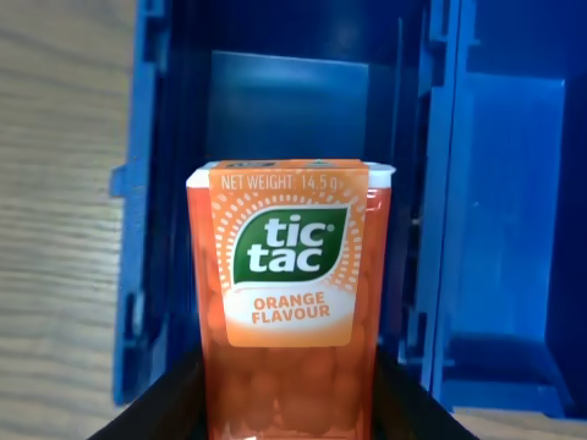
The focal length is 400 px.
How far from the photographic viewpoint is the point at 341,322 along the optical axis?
0.258 ft

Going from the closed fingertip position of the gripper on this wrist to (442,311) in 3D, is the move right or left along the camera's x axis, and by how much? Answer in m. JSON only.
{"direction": "right", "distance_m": 0.050}

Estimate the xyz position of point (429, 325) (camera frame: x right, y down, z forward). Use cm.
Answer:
(4.3, 3.4, 12.7)

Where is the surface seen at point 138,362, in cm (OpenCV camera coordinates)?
(-4.9, 4.5, 12.3)

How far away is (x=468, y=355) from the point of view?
0.20 metres

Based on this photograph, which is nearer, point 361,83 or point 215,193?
point 215,193

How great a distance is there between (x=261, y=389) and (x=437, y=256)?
74 millimetres

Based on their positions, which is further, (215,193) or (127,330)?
(127,330)

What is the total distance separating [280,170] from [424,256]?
0.232 feet

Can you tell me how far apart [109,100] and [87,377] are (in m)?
0.14

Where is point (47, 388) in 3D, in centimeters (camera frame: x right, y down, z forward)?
(-12.8, 8.7, 20.0)

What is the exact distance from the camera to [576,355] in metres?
0.19

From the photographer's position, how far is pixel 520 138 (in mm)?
217

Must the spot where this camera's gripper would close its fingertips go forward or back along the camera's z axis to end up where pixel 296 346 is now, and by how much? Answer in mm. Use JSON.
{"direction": "back", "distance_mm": 18}

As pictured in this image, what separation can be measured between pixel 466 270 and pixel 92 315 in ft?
0.65

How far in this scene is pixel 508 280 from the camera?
0.22 meters

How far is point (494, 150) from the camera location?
0.707 feet

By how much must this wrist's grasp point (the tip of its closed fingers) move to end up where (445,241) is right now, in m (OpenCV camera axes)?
(0.051, -0.029, 0.032)

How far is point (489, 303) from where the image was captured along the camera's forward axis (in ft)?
0.70

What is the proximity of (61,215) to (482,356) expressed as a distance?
0.23 meters

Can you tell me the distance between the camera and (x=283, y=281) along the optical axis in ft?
0.25

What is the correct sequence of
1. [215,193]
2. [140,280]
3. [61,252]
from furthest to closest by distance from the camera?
[61,252] > [140,280] > [215,193]

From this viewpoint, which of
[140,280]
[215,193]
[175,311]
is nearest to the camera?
[215,193]

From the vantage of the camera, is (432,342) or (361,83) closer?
(432,342)

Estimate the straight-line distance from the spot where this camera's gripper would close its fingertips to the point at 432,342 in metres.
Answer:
0.06

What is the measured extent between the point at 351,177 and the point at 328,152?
138 millimetres

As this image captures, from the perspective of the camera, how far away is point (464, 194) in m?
0.13
